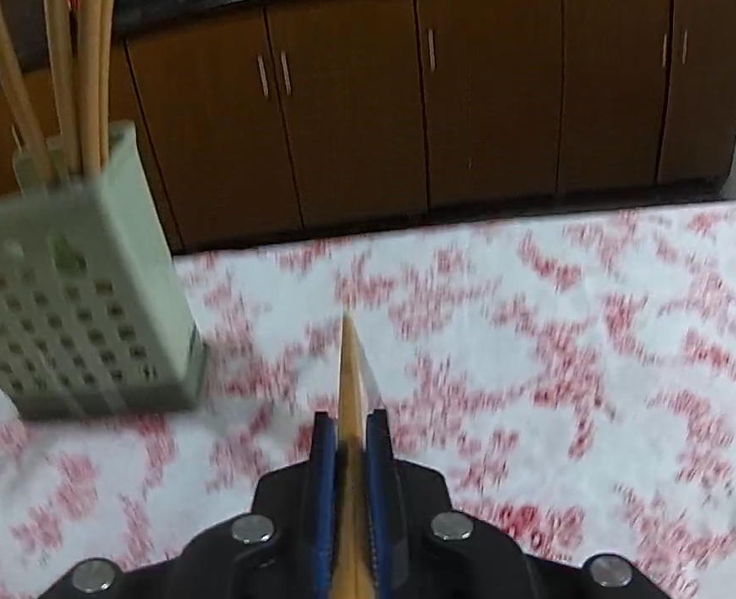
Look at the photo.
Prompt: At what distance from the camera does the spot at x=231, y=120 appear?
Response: 1318 mm

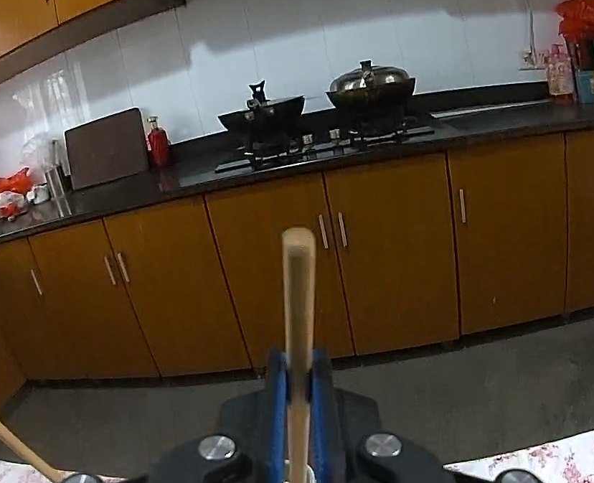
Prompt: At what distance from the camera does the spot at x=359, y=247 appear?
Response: 1398 mm

